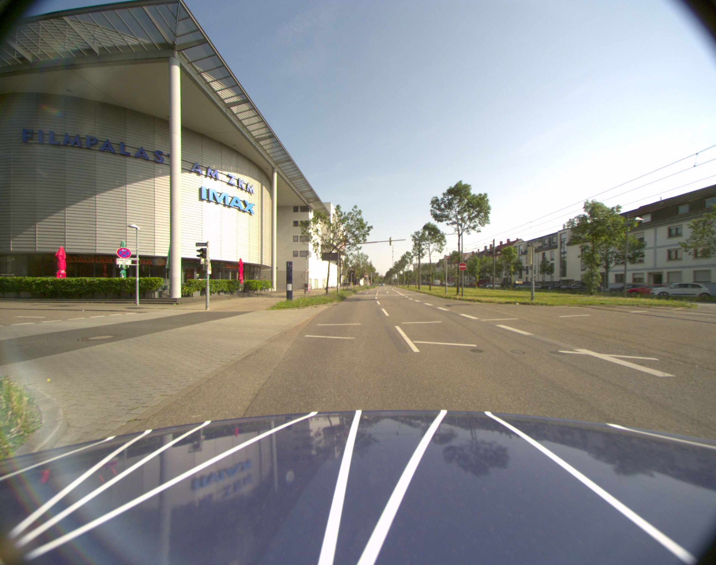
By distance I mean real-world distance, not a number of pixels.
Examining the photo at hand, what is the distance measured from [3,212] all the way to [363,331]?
30838 mm

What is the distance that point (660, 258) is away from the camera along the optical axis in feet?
115

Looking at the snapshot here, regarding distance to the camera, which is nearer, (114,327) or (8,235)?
(114,327)

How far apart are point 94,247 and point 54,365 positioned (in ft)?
75.8

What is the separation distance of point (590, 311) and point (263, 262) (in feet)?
107

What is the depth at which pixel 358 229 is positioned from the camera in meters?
20.9

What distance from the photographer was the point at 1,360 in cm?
508

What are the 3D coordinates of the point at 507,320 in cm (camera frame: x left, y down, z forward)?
(-719, 172, 1222)

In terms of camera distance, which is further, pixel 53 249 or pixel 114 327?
pixel 53 249

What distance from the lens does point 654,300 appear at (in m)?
25.1

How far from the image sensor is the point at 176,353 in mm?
5959

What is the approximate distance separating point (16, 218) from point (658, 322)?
41536 mm

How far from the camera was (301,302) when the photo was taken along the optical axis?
15998 mm

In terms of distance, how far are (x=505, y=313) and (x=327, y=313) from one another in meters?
10.5

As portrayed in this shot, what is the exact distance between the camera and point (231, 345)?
681cm

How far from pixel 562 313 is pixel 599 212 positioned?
14054 mm

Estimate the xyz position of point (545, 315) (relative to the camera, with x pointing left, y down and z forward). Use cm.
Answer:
(-980, 160, 1325)

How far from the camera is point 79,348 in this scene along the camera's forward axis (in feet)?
19.8

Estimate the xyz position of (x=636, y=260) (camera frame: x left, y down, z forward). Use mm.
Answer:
(-34318, -3029, 31207)

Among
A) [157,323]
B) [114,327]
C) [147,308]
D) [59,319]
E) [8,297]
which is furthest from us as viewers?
[8,297]

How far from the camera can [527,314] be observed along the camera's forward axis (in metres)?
14.2

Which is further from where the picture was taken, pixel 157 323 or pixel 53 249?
pixel 53 249

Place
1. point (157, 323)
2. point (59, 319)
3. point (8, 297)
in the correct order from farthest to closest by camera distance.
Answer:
point (8, 297), point (59, 319), point (157, 323)
